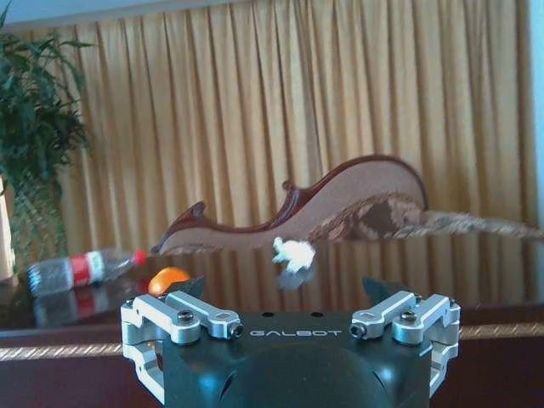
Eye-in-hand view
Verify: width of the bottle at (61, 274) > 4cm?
Yep.
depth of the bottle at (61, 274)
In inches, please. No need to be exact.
24
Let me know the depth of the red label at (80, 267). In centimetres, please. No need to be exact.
63
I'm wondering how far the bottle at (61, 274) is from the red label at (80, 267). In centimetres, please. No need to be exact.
3
